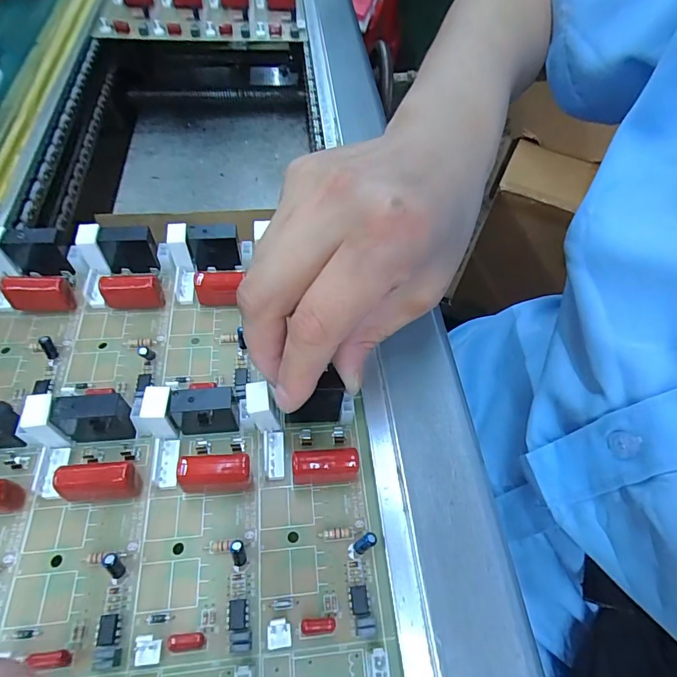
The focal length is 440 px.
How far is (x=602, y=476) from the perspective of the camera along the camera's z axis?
0.20 metres

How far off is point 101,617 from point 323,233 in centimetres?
15.7

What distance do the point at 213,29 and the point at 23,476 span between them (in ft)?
1.33

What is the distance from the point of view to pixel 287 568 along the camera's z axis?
0.560ft

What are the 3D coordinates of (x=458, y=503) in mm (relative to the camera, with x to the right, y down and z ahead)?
(48, 66, 175)

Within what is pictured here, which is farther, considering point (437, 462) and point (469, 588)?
point (437, 462)

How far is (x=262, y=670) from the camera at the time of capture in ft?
0.50

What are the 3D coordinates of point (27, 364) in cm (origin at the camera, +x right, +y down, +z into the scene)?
(-15.0, 1.3, 21.1)

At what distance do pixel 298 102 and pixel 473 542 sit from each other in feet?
1.60

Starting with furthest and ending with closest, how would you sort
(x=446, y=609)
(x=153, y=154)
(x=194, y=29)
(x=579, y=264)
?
1. (x=153, y=154)
2. (x=194, y=29)
3. (x=579, y=264)
4. (x=446, y=609)

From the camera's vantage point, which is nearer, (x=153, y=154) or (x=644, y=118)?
(x=644, y=118)

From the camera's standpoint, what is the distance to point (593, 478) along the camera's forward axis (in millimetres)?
201

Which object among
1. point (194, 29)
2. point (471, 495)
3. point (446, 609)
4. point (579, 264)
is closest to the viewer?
point (446, 609)

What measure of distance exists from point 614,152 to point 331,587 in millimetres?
225

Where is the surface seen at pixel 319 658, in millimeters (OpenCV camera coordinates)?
(-7, 114, 156)

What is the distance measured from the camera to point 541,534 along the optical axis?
272 mm

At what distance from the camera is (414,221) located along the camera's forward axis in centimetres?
13.6

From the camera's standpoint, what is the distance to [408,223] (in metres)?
0.14

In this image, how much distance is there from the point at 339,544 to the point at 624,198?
0.645 ft

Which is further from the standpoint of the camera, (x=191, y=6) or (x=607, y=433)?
(x=191, y=6)

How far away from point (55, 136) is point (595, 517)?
16.07 inches

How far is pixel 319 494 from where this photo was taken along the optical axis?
0.19 meters

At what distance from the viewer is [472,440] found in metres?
0.19
